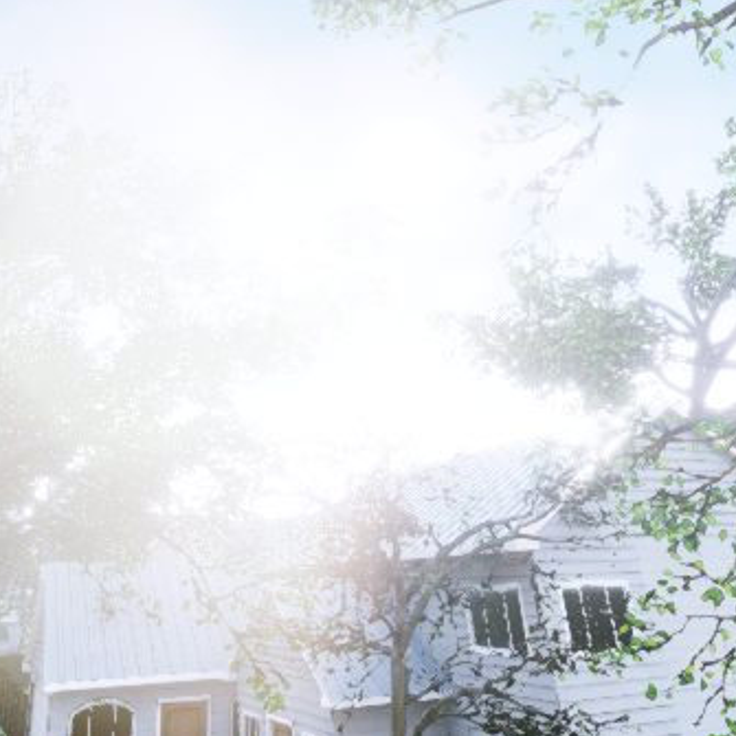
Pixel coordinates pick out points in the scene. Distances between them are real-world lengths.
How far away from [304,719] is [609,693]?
6915 mm

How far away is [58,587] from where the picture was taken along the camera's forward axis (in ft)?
79.0

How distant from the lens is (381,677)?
1812 centimetres

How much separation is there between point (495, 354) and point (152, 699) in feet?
55.9

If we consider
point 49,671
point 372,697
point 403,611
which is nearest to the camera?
point 403,611

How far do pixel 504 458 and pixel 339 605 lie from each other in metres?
6.58

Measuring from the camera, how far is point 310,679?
18431mm

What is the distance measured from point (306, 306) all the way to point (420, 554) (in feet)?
44.3

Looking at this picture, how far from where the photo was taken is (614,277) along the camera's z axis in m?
46.4

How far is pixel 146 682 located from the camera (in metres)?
22.5

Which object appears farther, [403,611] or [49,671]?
[49,671]

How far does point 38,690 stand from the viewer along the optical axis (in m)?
25.1

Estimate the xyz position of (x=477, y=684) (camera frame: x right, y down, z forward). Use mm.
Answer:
(2181, 6763, 17917)

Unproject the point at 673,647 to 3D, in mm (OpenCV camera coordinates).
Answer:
(6308, 5678, 17812)

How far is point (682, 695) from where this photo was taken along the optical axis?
17.5m

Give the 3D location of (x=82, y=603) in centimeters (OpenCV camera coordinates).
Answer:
(-970, 755, 2398)

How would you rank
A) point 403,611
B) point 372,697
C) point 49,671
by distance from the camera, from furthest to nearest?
point 49,671 → point 372,697 → point 403,611

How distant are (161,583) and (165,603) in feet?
2.96

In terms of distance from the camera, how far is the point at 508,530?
1663 centimetres

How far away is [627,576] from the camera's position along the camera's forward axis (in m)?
17.7

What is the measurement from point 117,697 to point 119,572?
3675 millimetres
